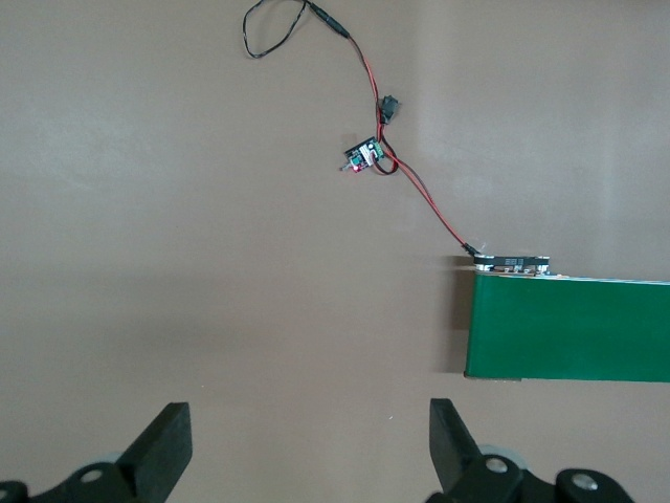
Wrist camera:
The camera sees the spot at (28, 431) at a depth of six hundred thirty-three millimetres.
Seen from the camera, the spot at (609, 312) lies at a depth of five hundred seventy-nine millimetres.
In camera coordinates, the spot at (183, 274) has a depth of six hundred fifteen millimetres.
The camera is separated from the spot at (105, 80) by five hundred seventy-six millimetres.
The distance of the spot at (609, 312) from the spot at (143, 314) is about six hundred ninety-one millimetres.
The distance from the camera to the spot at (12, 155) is five hundred eighty-three millimetres.
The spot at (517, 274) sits five hundred seventy-seven millimetres from the camera.
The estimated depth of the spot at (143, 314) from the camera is six hundred twenty millimetres.
